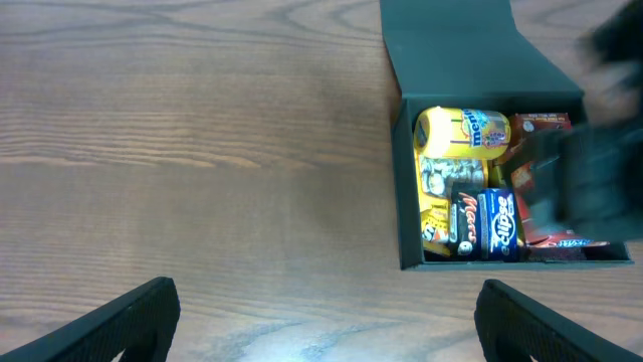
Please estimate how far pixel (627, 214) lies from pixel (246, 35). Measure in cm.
48.2 cm
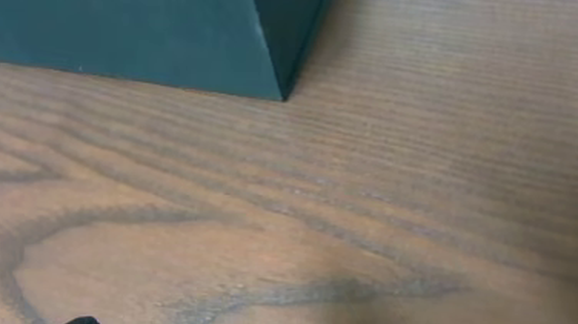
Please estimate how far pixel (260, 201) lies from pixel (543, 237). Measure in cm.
12.0 cm
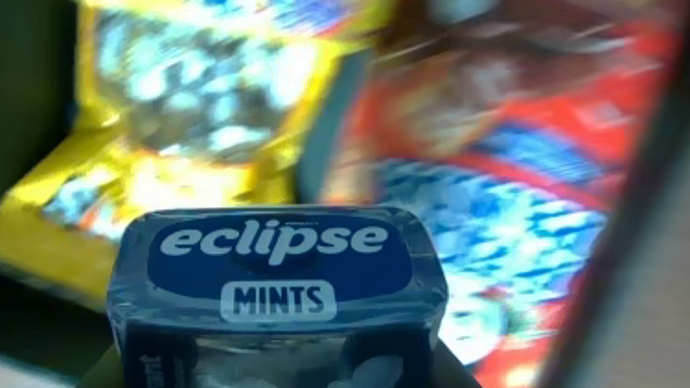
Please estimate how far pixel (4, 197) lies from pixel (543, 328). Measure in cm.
17.8 cm
